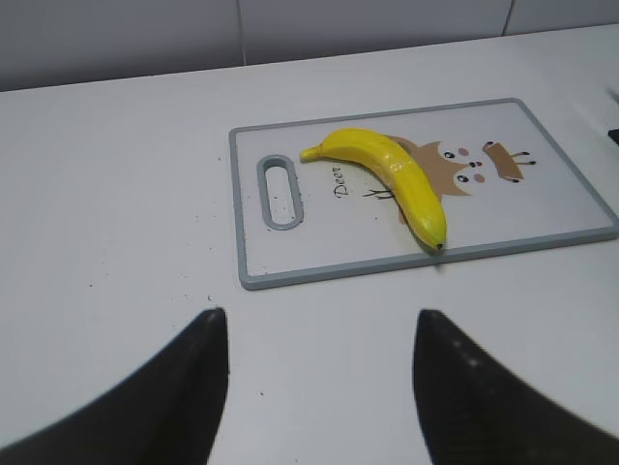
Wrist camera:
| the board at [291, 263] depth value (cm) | 43.4 |
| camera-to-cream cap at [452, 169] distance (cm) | Can't see any cream cap |
